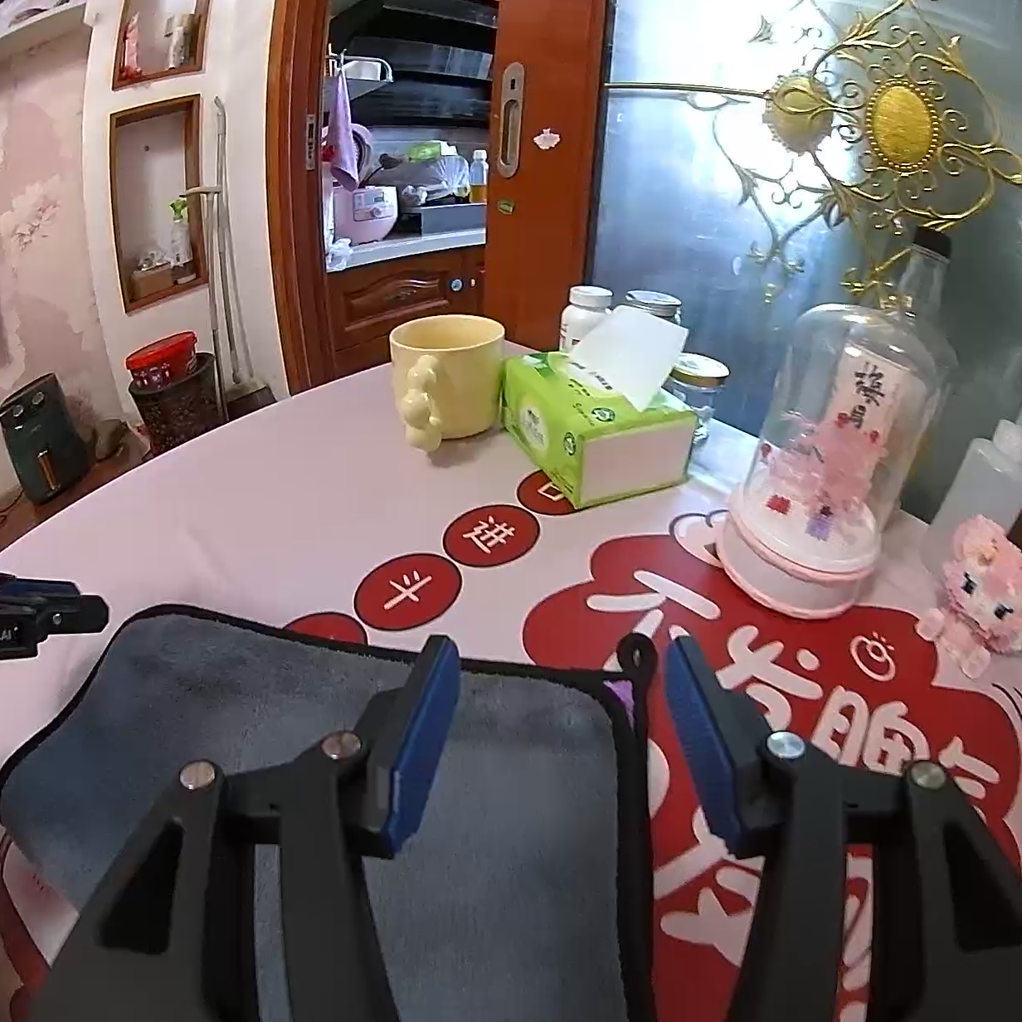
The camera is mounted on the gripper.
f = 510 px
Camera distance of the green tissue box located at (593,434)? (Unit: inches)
12.3 inches
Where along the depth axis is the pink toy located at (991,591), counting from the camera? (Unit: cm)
22.3 centimetres
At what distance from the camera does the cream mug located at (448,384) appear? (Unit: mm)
358 millimetres
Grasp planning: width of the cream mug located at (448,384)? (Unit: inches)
3.4 inches
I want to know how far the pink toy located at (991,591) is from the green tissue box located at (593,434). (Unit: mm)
275 millimetres
